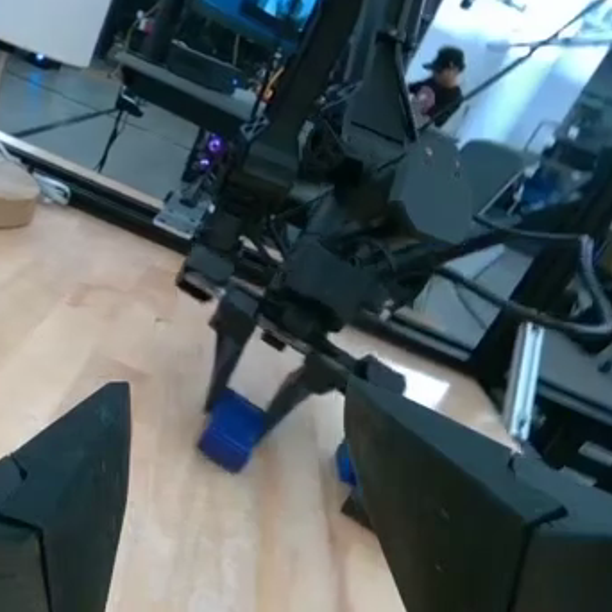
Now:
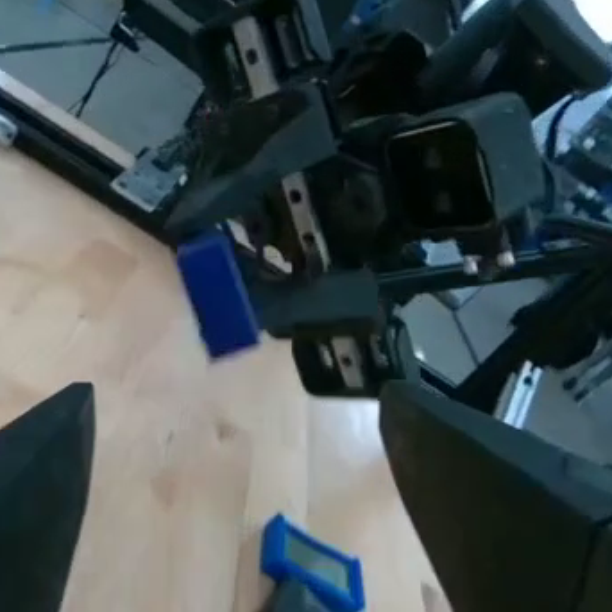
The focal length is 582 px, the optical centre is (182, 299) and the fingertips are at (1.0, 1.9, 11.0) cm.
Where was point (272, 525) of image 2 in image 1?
[341, 449]
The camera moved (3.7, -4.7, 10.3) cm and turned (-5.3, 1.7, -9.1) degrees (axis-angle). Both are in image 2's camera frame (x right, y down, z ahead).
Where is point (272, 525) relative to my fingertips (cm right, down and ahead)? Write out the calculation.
Same point in image 1: (341, 449)
Lens distortion: small
With the camera's turn undone = (341, 449) rotated by (5.3, -1.7, 9.1) degrees = (299, 413)
Disparity in y = 413 - 525 = -112 px
Pixels from centre = 413 - 299 = 114 px
Depth = (focal length × move down - pixels from centre × move ahead) / disparity = (582 × (-4.7) - 114 × 10.3) / (-112) = (-2735.4 - 1174.2) / (-112) = -3909.6 / (-112) = 34.9 cm
Right of the camera = (x - centre x) × depth / focal length = (272 - 182) × 34.9 / 582 = 5.4 cm
Down from the camera = (y - centre y) × depth / focal length = (525 - 299) × 34.9 / 582 = 13.6 cm
Offset = (right, down, depth) - fingertips = (5.4, 13.6, 34.9) - (1.0, 1.9, 11.0) = (4.4, 11.7, 23.9) cm
Between the fingers? no
